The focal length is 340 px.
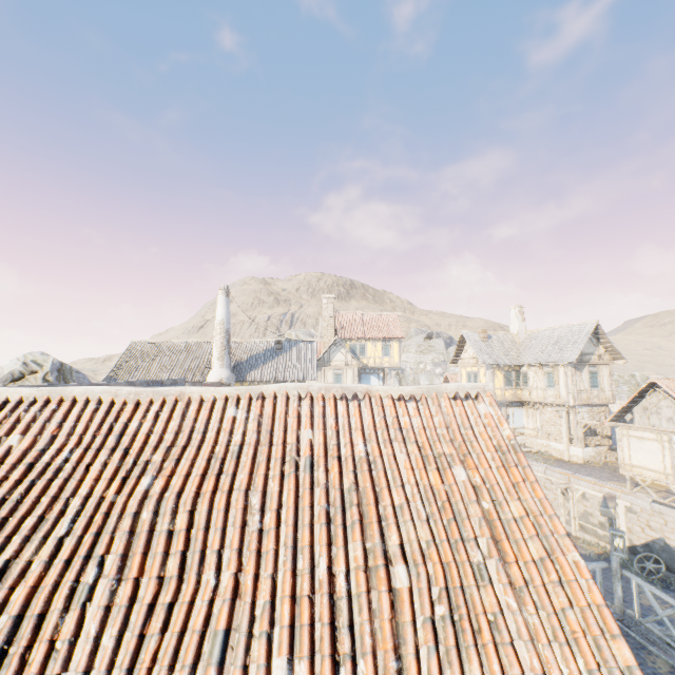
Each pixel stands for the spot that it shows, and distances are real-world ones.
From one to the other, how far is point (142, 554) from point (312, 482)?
1922 millimetres

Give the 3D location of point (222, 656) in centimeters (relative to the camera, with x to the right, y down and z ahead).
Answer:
(-101, 280, 296)

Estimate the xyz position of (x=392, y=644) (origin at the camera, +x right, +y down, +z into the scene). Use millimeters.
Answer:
(502, 2790, 3062)

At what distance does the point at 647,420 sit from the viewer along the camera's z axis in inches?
774

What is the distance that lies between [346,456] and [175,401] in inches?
108

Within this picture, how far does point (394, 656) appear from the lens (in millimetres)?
3008

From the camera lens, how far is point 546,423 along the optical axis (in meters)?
26.5

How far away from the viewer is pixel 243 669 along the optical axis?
292cm

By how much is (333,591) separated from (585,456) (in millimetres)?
27287

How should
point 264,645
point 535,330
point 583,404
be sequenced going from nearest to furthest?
point 264,645
point 583,404
point 535,330

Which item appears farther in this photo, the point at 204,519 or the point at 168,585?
the point at 204,519

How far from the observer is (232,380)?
21.6 m

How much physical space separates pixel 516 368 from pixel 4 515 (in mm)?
31065

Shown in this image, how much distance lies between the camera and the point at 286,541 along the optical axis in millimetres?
3707

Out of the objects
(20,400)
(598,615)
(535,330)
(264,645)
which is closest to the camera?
(264,645)

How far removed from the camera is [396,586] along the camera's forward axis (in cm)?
347

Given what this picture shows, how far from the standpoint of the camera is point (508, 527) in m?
3.98

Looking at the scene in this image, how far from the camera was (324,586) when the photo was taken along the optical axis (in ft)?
11.1

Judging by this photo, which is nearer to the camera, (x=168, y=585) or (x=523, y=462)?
(x=168, y=585)

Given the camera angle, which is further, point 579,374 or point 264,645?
point 579,374

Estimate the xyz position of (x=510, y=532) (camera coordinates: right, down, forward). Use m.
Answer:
(2.03, 2.27, 3.95)

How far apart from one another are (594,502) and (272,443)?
22456 millimetres

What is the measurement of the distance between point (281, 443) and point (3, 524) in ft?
10.2
